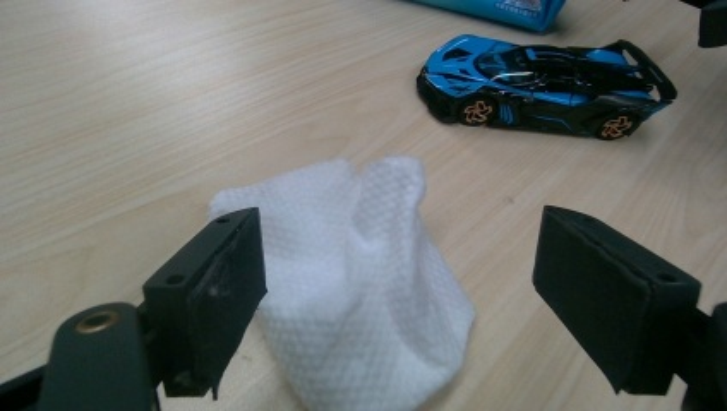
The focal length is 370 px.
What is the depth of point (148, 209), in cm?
17.0
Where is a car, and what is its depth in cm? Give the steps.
Position in the image: (568, 89)
Edges: (417, 83), (676, 91)
Span in the image = √((676 - 417)² + (91 - 83)²) = 259 px
Actual span ≈ 15.5 cm
Depth = focal length · actual span / span in the image = 370 · 15.5 / 259 = 22.1 cm
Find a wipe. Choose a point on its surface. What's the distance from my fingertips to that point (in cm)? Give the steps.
Where the fingertips would meet: at (395, 230), depth ≈ 11.4 cm
Wipe: at (367, 312), depth ≈ 12.9 cm
Ahead = object depth - fingertip depth = 12.9 - 11.4 = 1.5 cm
Right of the fingertips ≈ -0.8 cm
Down from the fingertips ≈ 3.0 cm
Straight-line distance = √(ahead² + right² + down²) = √(1.5² + (-0.8)² + 3.0²) = 3.4 cm
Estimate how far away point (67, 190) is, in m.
0.172
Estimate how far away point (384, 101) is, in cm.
23.6
